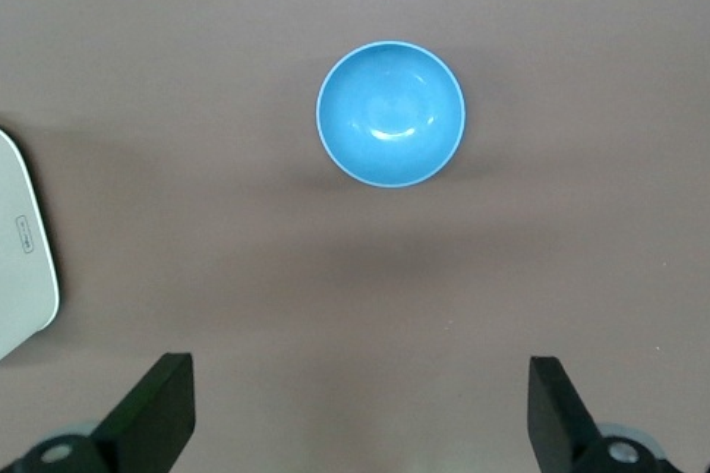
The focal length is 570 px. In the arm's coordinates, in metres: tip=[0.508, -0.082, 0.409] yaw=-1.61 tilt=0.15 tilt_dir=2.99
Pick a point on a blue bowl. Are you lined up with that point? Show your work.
Blue bowl: at (390, 103)
Where the gripper would land: (395, 122)
Error right in the picture ≈ -0.005 m
Error up in the picture ≈ 0.019 m
Picture right, in the arm's axes = (cos(yaw), sin(yaw)) = (cos(-1.61), sin(-1.61)) = (-0.039, -0.999)
Picture up, in the arm's axes = (-sin(yaw), cos(yaw)) = (0.999, -0.039)
Move = error right × picture right + error up × picture up = -0.005 × (-0.039, -0.999) + 0.019 × (0.999, -0.039) = (0.019, 0.004) m
New position = tip + move = (0.508, -0.082) + (0.019, 0.004) = (0.527, -0.078) m
Distance to move = √(0.019² + 0.004²) = 0.019 m
Lined up (within 0.02 m)? 0.019 < 0.02, so yes
